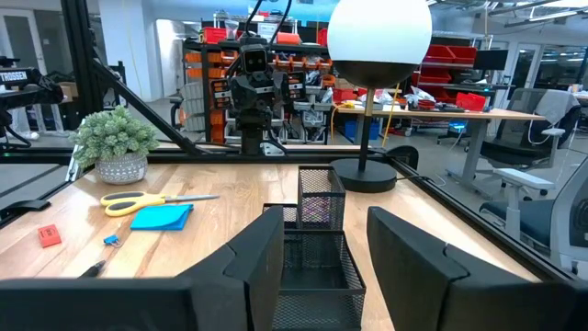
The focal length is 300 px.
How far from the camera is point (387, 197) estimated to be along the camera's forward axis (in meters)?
0.589

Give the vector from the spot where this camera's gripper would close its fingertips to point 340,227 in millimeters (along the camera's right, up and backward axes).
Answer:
(46, -56, -261)

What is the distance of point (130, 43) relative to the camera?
16.385 feet

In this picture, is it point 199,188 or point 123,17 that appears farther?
point 123,17

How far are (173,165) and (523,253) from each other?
689 mm

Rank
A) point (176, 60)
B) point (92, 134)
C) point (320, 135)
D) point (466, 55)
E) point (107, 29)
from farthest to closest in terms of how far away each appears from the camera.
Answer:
point (176, 60), point (107, 29), point (466, 55), point (320, 135), point (92, 134)

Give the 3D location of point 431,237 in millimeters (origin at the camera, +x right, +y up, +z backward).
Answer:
(36, -18, -77)

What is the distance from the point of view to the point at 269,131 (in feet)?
2.487

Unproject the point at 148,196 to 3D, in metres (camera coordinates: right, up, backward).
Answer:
(-0.261, -0.051, -0.525)

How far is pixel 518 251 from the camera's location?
40.3cm

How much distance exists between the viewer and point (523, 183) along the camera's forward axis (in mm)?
1294

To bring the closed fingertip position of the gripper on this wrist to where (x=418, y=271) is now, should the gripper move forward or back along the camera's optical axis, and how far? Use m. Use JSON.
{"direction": "back", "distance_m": 0.040}

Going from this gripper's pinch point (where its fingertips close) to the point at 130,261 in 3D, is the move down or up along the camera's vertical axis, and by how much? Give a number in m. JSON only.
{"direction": "down", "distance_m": 0.099}

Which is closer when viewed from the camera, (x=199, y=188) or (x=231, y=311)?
(x=231, y=311)

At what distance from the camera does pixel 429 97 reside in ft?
8.789

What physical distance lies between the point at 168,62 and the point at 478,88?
16.788 feet

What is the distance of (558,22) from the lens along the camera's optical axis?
449.3 centimetres

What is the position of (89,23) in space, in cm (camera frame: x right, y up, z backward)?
(-43.7, 30.6, -62.4)

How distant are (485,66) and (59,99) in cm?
499.7

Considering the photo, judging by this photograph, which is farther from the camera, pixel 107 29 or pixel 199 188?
pixel 107 29

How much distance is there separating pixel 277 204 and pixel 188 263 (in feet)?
0.660

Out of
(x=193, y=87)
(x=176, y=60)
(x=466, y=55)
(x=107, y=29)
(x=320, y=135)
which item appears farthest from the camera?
(x=176, y=60)

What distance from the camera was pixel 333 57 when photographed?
579 mm

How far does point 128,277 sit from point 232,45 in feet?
7.128

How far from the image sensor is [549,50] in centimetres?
457.7

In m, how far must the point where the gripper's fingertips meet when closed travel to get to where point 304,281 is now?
0.266

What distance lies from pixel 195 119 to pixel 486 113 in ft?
8.491
